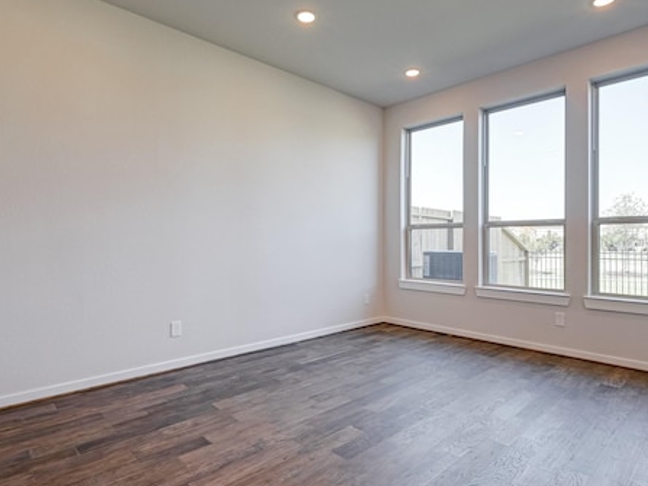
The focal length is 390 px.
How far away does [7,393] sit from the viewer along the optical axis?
8.42 feet

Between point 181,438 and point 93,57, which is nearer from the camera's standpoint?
point 181,438

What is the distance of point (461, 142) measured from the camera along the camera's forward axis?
4722mm

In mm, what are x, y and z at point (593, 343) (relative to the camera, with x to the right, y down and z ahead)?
(2496, 923, 3690)

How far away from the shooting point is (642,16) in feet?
10.5

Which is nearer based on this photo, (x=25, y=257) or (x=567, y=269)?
(x=25, y=257)

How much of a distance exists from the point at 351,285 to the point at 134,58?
3371mm

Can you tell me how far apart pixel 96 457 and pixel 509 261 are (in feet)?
13.6

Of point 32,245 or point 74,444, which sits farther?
point 32,245

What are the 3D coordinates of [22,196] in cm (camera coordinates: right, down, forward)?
(-208, -32, 261)

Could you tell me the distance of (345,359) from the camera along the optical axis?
371cm

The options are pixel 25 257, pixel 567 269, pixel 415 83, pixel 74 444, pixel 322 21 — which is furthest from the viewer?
pixel 415 83

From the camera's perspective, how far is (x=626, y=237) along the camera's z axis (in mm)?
3605

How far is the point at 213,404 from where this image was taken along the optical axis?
2668 millimetres

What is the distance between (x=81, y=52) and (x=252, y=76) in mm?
1542

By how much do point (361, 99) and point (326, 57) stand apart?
129cm

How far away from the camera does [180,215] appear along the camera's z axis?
11.1ft

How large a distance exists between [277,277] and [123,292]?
1.55 metres

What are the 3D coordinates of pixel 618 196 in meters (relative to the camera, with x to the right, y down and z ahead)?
(2.70, -0.43, 3.63)

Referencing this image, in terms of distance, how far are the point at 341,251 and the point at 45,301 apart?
10.1 ft

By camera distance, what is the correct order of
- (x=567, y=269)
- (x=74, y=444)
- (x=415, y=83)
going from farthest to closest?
1. (x=415, y=83)
2. (x=567, y=269)
3. (x=74, y=444)

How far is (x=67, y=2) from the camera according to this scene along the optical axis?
2.78 metres

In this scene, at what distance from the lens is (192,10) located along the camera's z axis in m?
3.05
